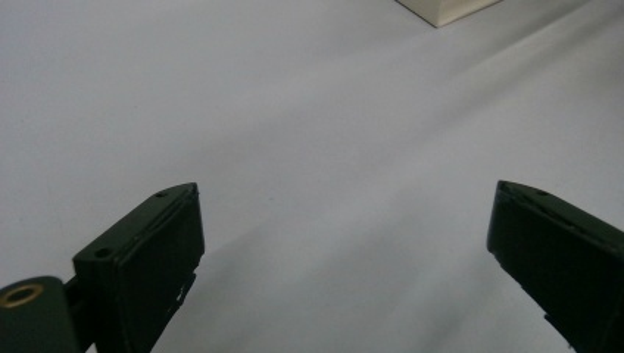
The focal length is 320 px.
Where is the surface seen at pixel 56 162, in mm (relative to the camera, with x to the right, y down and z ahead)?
(-108, -6, 134)

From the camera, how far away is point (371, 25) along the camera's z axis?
0.204m

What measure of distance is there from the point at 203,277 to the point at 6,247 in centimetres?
7.2

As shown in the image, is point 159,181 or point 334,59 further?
point 334,59

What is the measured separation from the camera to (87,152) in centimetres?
13.8

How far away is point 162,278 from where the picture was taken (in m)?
0.070

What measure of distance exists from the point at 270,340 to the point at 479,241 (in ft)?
0.288

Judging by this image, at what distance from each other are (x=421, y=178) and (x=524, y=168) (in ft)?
0.169

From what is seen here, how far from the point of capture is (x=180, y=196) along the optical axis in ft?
0.257

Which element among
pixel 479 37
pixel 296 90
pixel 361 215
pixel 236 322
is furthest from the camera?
pixel 479 37

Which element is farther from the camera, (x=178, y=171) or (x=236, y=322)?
(x=178, y=171)

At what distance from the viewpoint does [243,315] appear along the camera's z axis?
0.350 feet

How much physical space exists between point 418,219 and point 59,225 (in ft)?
0.457

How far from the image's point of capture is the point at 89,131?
0.144m

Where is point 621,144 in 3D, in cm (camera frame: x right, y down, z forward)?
(15.7, -1.6, 16.1)

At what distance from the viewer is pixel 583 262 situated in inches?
2.40

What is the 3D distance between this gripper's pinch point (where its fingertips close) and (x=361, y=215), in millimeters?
21

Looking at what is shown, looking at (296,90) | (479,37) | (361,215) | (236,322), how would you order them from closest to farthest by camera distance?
(236,322), (361,215), (296,90), (479,37)

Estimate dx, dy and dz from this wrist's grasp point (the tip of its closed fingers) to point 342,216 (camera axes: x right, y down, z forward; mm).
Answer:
(3, 9, 16)

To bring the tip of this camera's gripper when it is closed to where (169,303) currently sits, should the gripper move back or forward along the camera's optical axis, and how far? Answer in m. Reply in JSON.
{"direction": "back", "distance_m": 0.042}

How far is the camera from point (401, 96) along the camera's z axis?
0.170m

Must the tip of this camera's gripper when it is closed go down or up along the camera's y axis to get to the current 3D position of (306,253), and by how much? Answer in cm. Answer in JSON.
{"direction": "down", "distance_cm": 2.1}

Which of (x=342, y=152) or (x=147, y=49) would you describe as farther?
(x=147, y=49)

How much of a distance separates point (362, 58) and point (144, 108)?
120mm

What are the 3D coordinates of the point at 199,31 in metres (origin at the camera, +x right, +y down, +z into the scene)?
(-0.067, -0.087, 0.189)

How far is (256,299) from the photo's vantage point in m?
0.110

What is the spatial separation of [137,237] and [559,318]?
9.3 cm
